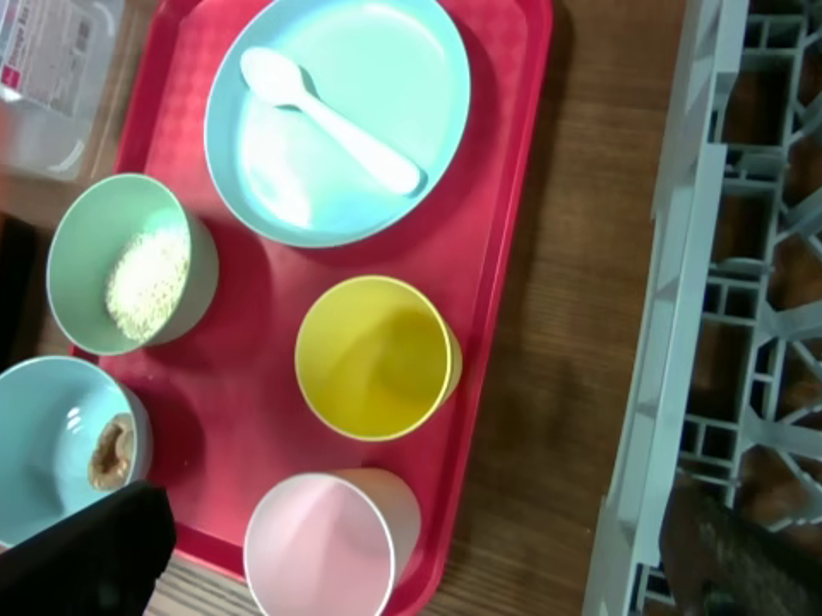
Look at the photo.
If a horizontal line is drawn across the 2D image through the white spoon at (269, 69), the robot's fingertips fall below it.
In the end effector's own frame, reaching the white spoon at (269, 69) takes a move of 10 centimeters left, 6 centimeters up and 34 centimeters forward.
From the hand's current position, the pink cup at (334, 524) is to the left.
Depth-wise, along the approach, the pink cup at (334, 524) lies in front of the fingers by 16 centimeters.
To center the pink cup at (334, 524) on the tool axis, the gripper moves 4 centimeters left and 17 centimeters down.
